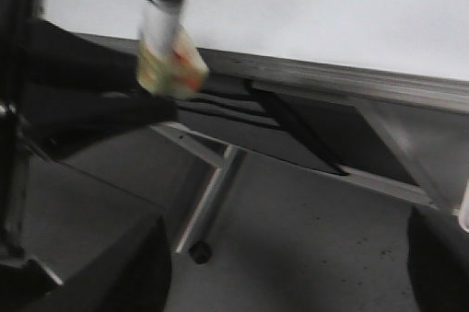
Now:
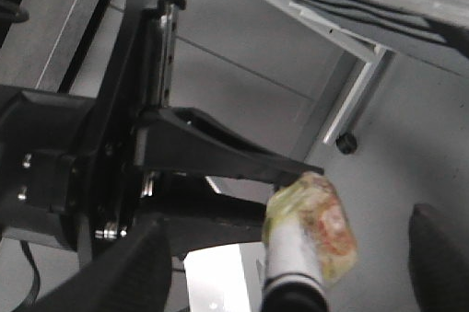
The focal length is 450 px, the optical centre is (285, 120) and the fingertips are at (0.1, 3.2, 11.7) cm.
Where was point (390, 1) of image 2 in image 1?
[226, 70]
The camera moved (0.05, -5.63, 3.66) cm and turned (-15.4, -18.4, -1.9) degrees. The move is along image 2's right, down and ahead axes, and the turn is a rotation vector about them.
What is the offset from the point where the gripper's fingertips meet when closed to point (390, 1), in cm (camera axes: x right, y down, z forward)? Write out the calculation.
In image 1: (226, 70)
Lens distortion: small
Corrected for the turn = (226, 70) rotated by (15.4, 18.4, 1.9) degrees = (378, -61)
Shift in y = -61 - 1 = -62 px
Pixels from centre = -61 - 120 = -181 px
Depth = (focal length * move down - pixels from centre * move ahead) / shift = (450 * (-5.63) - (-181) * 3.66) / (-62) = (-2533.5 - (-662.46)) / (-62) = -1871.04 / (-62) = 30.2 cm
Right of the camera = (x - centre x) * depth / focal length = (390 - 285) * 30.2 / 450 = 7.0 cm
Down from the camera = (y - centre y) * depth / focal length = (1 - 120) * 30.2 / 450 = -8.0 cm
From the fingertips = (right, down, depth) - fingertips = (7.0, -8.0, 30.2) - (0.1, 3.2, 11.7) = (6.9, -11.2, 18.5) cm
Would the fingertips close on that exact spot? no
